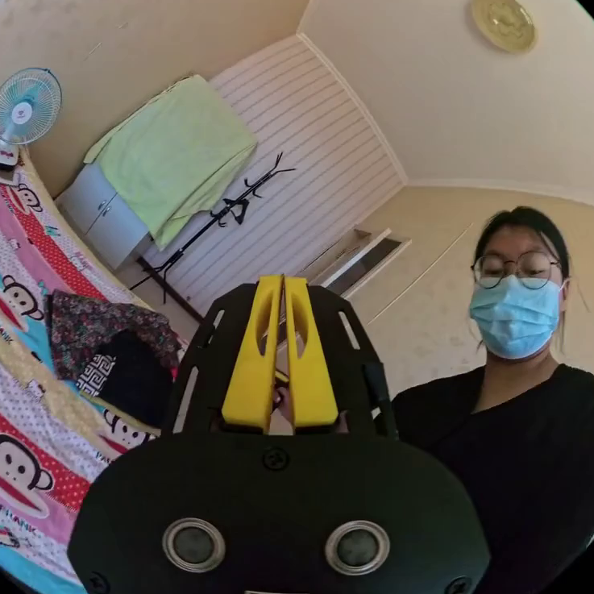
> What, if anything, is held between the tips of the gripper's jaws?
Nothing
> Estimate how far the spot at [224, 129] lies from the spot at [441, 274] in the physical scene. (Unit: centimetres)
167.7
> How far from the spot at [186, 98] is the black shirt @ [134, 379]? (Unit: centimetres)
175.4
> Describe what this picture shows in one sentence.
A gripper with yellow jaws is seen in a tilted view of a bedroom, with a colourful cartoon-monkey bedspread on the left and a person in glasses and a face mask on the right.
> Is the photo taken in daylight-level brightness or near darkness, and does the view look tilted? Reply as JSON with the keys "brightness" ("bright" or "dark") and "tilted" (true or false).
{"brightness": "bright", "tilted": true}
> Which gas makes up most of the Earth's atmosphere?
Nitrogen
